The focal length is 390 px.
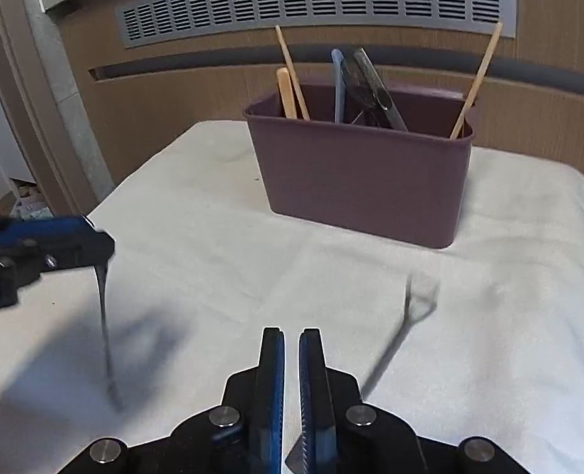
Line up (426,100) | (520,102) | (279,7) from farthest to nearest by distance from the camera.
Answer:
1. (279,7)
2. (520,102)
3. (426,100)

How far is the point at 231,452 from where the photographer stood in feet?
0.239

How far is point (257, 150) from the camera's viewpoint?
1.095 ft

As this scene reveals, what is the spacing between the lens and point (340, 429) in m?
0.076

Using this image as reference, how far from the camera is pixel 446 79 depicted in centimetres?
39.5

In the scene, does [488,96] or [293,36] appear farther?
[293,36]

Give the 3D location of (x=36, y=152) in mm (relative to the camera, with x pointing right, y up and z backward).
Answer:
(-553, 184, -692)

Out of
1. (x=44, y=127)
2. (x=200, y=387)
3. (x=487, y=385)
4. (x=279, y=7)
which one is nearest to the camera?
(x=487, y=385)

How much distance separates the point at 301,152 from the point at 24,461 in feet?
1.083

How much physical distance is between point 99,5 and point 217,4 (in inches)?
10.53

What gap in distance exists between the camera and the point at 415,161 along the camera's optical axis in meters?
0.264

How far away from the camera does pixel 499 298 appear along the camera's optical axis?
0.254 meters

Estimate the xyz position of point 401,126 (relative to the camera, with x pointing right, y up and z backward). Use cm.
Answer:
(9.0, 9.1, -30.0)

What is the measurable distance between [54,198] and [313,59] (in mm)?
674

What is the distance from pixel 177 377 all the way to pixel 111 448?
19.9cm

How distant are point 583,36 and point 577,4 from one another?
0.115 feet

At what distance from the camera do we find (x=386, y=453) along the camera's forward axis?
64mm

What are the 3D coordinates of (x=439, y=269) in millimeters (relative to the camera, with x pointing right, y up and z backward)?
(117, -26, -290)

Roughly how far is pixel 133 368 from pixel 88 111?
68.3cm

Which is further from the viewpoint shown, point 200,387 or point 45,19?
point 45,19

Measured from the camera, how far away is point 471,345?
0.762 ft

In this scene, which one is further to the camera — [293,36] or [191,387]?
[293,36]

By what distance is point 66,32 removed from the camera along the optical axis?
608mm
